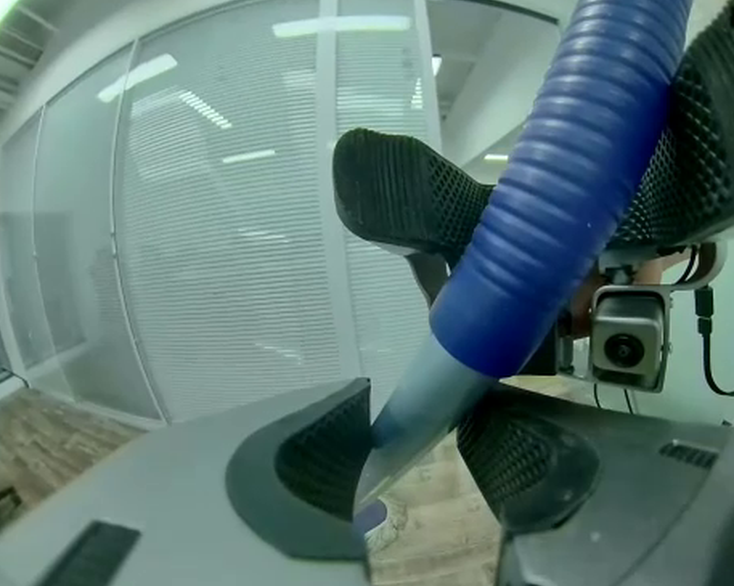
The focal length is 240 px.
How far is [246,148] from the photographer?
94.8 cm

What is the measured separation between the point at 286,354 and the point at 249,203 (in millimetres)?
711

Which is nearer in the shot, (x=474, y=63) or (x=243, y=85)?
(x=243, y=85)

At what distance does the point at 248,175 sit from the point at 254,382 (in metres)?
1.000

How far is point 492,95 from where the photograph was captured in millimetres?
2246

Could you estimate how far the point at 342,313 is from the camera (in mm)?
1103

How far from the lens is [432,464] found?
1.020 metres

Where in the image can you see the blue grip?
(582, 153)

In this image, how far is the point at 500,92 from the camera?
2072 millimetres

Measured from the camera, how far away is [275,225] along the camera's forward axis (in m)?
1.024

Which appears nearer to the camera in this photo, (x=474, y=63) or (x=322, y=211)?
(x=322, y=211)

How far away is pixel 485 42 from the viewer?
1915 mm

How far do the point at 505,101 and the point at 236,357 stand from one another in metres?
3.560

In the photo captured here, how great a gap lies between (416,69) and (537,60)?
6.243 feet

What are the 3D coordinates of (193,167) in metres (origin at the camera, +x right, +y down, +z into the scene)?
(-0.852, -0.561, 0.973)

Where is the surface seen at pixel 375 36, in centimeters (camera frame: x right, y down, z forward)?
(-1.9, -121.1, 78.7)

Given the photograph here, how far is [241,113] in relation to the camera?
2.979 feet
